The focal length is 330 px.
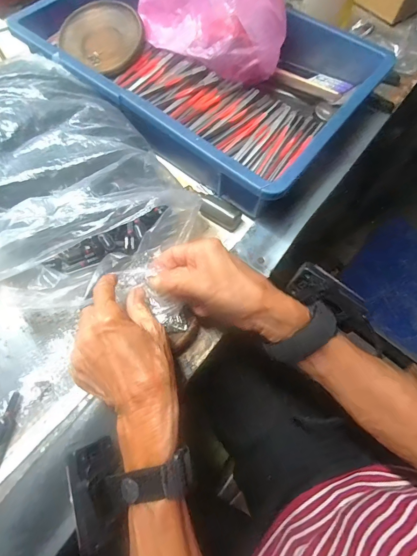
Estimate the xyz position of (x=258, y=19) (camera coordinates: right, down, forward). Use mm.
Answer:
(58, -306, 395)

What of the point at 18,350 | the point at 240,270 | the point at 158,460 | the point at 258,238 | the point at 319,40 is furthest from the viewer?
the point at 319,40

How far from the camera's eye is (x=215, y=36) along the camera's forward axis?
0.401 meters

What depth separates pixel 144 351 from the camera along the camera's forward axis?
24.3cm

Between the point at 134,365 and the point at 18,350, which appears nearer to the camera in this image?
the point at 134,365

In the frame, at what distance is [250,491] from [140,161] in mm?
446

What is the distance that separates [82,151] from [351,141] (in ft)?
1.198

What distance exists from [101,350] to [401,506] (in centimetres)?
25.9

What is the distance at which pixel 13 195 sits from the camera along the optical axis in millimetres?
348

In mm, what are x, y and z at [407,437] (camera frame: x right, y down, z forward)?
(161, 130, 281)

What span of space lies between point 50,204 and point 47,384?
0.170 m

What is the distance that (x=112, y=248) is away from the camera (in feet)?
1.204

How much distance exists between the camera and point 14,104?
13.75 inches

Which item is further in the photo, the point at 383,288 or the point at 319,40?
the point at 383,288

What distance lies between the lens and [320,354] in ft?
0.928

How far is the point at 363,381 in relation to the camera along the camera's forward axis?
278 mm

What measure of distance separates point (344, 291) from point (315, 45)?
0.387 meters

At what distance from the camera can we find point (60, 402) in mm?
309

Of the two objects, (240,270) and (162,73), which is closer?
(240,270)

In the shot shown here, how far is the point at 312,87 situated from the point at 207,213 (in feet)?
0.816

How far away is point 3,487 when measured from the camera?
0.277 metres

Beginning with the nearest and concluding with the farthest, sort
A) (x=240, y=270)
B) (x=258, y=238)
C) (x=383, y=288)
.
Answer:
(x=240, y=270) < (x=258, y=238) < (x=383, y=288)

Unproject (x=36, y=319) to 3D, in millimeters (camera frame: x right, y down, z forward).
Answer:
(-180, 43, 342)
